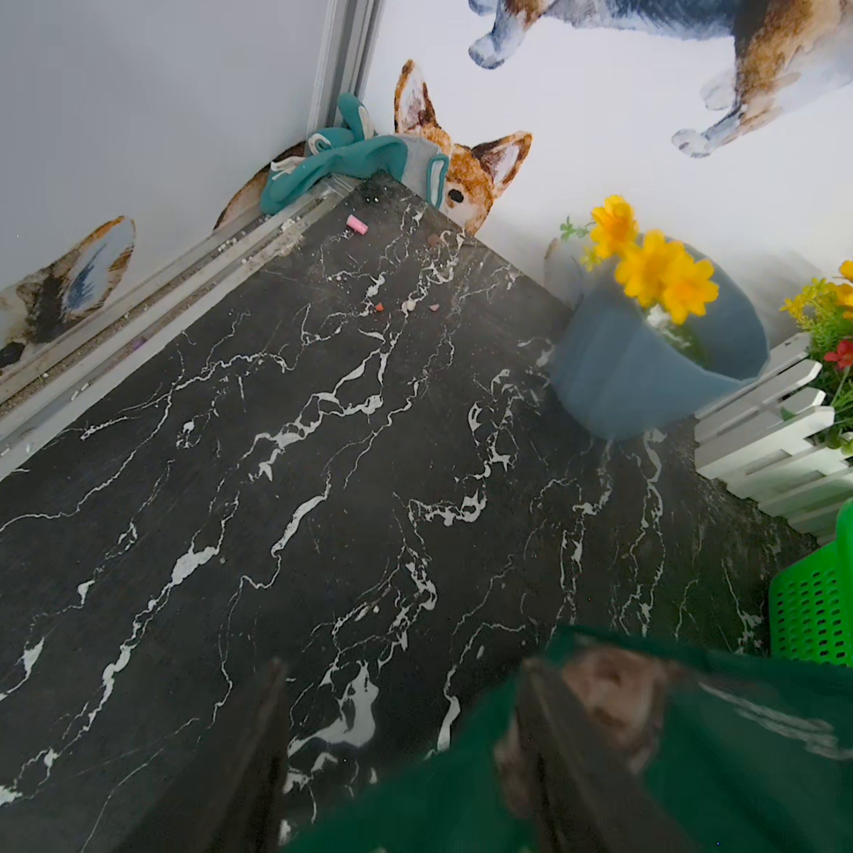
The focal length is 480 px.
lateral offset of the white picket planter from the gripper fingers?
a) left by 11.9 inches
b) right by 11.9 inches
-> b
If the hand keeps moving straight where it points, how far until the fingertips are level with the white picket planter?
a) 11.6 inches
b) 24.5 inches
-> a
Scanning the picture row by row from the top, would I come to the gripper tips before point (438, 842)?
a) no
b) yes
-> b
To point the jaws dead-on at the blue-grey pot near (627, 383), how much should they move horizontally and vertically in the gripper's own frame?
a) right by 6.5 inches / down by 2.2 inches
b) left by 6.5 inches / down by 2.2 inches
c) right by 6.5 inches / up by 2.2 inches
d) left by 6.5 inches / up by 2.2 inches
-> a
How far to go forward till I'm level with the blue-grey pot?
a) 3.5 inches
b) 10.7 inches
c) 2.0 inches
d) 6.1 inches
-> b
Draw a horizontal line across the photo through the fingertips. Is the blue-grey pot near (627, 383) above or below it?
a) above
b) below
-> a
